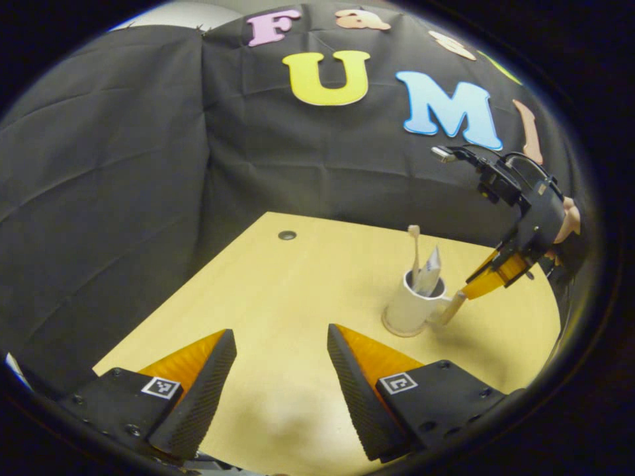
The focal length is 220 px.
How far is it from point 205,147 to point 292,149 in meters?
0.42

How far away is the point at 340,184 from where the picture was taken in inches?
30.45

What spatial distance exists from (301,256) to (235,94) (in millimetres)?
856

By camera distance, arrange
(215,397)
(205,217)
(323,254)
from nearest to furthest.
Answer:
(215,397) → (323,254) → (205,217)

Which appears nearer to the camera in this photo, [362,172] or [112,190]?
[112,190]

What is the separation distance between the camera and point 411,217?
759mm

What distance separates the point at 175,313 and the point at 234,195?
2.249ft

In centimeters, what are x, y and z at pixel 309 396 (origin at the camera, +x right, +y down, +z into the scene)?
(0.5, 28.0, 24.5)

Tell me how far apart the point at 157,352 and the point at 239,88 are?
1104 mm

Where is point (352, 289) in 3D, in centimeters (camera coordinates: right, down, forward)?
(8.6, 13.8, 49.1)

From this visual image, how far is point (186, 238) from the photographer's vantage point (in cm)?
79.1

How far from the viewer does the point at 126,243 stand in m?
0.49

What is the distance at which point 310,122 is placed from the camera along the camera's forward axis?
70.2 cm

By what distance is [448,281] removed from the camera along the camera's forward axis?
0.52 metres

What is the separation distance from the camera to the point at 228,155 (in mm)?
821

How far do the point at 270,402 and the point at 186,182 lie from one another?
0.89 metres

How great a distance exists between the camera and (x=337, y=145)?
2.361 feet

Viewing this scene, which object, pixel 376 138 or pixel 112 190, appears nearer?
pixel 112 190

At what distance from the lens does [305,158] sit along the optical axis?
0.76 m

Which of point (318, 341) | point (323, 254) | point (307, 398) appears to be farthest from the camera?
point (323, 254)

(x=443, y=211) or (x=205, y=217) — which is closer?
(x=443, y=211)

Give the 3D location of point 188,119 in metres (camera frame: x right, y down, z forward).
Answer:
(-0.520, -0.599, 0.652)

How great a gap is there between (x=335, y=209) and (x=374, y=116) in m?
0.45
